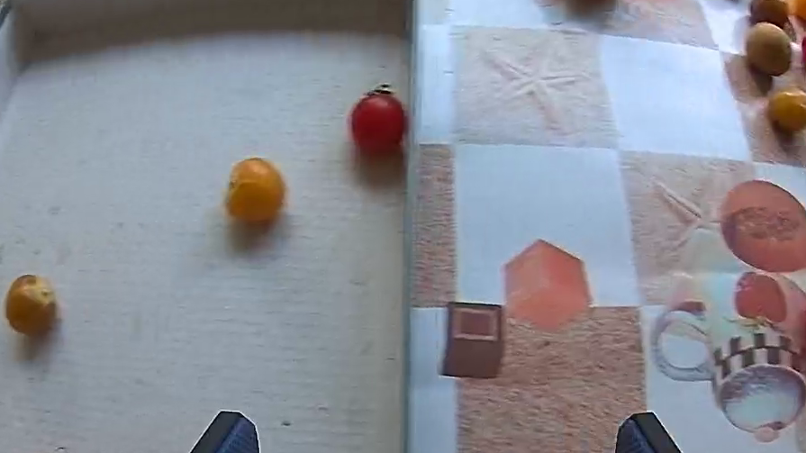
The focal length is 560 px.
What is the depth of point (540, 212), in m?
0.202
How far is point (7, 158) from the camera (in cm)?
19.9
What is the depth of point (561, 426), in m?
0.178
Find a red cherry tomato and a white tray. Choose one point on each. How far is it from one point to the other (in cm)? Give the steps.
Red cherry tomato: at (377, 120), depth ≈ 19.0 cm
White tray: at (113, 95), depth ≈ 21.0 cm
Difference in the image plane ≈ 12.6 cm
Depth difference = 21.0 - 19.0 = 2.0 cm
Distance = sqrt(difference in the image plane^2 + depth difference^2) = sqrt(12.6^2 + 2.0^2) = 12.8 cm
